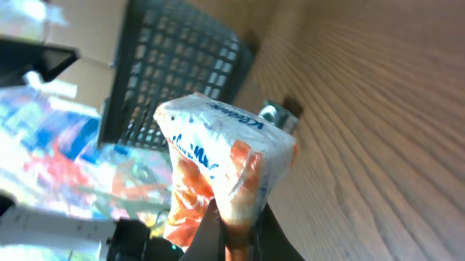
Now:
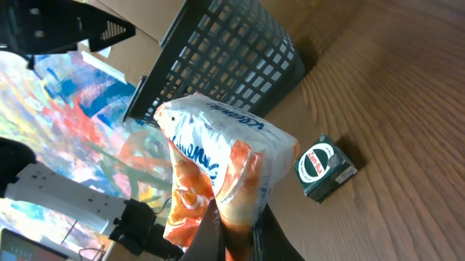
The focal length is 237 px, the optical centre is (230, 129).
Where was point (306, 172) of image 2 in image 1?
hidden
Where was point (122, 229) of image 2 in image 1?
[117, 247]
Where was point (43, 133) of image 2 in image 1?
[30, 188]
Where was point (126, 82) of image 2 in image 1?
[99, 116]
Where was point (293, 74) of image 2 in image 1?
[242, 62]
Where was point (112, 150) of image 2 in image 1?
[103, 187]
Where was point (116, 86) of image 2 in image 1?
[91, 122]
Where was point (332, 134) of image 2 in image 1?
[277, 98]
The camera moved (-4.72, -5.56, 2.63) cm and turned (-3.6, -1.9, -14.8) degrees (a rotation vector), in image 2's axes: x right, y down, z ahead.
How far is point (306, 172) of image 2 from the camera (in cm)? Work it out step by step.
Match in image 1: hidden, so can't triangulate
Depth by eye ≈ 30.1 cm
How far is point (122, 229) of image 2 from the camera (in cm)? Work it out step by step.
Match in image 1: (117, 247)
Lens distortion: small
With the camera's turn undone = (117, 247) rotated by (3.6, 1.9, 14.8) degrees = (106, 197)
Disparity in y = 197 − 229 = -32 px
Pixels from centre = 197 − 129 = 68 px
Depth = (focal length × move down − pixels from centre × move ahead) / disparity = (237 × (-5.56) − 68 × 2.63) / (-32) = (-1317.72 − 178.84) / (-32) = -1496.56 / (-32) = 46.8 cm
